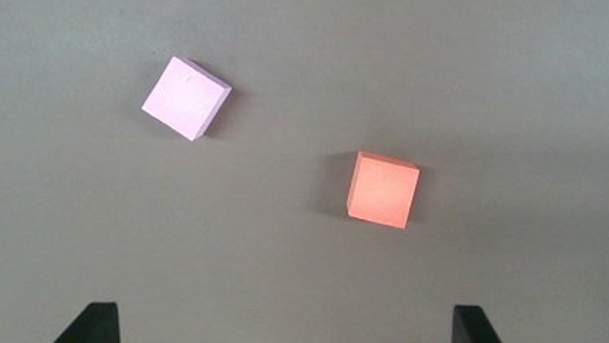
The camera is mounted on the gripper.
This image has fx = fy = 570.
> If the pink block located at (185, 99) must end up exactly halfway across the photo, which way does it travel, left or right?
right
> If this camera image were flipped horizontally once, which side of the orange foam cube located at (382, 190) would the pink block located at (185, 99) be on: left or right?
right
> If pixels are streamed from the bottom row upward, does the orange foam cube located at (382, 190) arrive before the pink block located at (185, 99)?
yes
